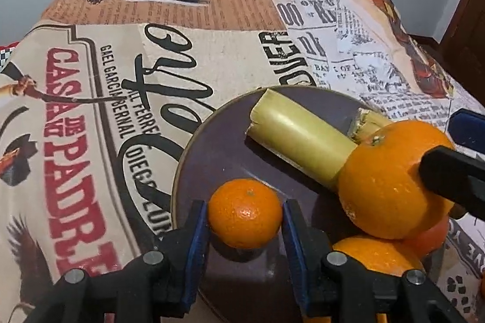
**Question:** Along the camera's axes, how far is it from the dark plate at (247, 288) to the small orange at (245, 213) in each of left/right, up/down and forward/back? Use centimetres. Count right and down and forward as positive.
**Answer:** [-0.1, -4.9, -2.0]

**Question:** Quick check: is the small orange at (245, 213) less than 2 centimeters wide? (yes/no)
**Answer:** No.

